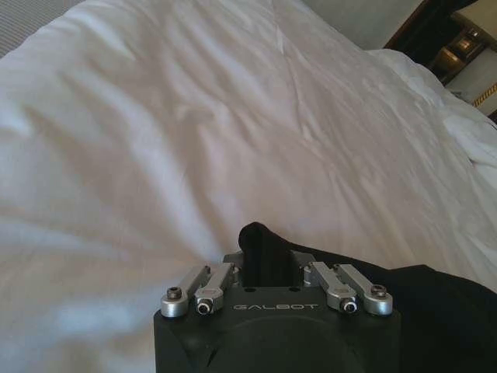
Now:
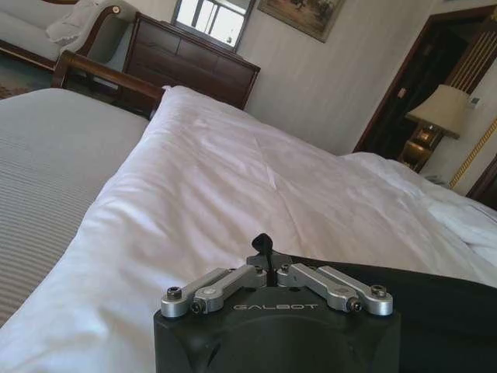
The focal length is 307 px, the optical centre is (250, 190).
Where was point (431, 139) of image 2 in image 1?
[471, 49]
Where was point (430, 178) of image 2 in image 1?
[454, 93]
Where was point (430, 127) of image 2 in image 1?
[475, 34]
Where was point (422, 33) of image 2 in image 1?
out of view
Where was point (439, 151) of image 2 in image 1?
[474, 66]
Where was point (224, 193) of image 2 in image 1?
[218, 39]
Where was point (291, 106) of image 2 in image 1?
out of view
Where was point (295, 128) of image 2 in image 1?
[320, 14]
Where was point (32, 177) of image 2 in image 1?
out of view
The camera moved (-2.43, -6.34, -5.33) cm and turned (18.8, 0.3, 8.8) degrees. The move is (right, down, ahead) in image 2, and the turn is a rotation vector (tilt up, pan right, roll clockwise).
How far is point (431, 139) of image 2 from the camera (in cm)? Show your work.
Same point in image 1: (471, 49)
Lens distortion: small
Corrected for the turn = (471, 49) rotated by (-18.8, -0.3, -8.8) degrees = (432, 131)
Shift in y = 131 - 139 = -8 px, too small to triangulate
Depth by eye ~ 246.6 cm
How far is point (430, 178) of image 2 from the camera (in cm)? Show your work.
Same point in image 1: (454, 93)
Lens distortion: small
Corrected for the turn = (454, 93) rotated by (-18.8, -0.3, -8.8) degrees = (431, 169)
Shift in y = 169 - 178 = -9 px, too small to triangulate
Depth by eye ~ 227.5 cm
